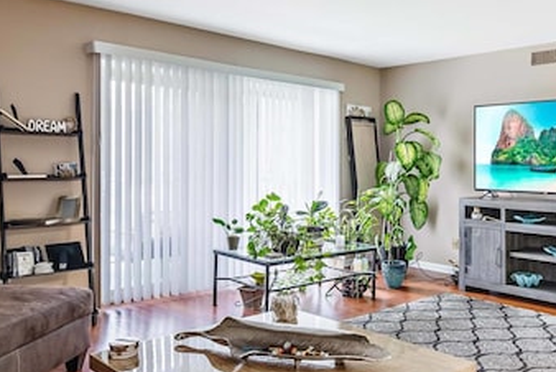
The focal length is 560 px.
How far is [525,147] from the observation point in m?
4.96

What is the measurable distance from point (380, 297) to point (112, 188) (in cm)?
247

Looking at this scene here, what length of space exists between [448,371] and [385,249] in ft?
13.2

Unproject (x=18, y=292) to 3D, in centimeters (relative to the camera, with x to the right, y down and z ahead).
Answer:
(-139, 58, 334)

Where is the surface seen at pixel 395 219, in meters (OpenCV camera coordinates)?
(1.24, 0.35, 5.79)

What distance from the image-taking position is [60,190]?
464cm

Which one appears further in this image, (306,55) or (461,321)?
(306,55)

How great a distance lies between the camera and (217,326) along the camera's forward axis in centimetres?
232

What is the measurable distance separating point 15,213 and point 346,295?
2.72 m

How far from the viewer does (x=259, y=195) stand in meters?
5.65

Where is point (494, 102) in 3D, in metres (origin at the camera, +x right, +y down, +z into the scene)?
(2.21, -0.85, 5.51)

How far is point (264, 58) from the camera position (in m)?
5.65

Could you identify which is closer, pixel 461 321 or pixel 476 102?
pixel 461 321

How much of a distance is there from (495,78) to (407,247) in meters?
1.97

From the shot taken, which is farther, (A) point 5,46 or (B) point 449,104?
(B) point 449,104

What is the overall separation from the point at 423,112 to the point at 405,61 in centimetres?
61

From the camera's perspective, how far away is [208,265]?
5.34m

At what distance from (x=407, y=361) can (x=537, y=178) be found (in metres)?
3.55

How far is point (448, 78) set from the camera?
19.7 ft

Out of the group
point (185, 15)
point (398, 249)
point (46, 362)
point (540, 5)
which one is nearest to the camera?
point (46, 362)

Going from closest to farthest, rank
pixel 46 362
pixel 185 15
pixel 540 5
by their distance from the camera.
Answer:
pixel 46 362 < pixel 540 5 < pixel 185 15

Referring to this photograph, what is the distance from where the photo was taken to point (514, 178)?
200 inches

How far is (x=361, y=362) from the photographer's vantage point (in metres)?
1.99
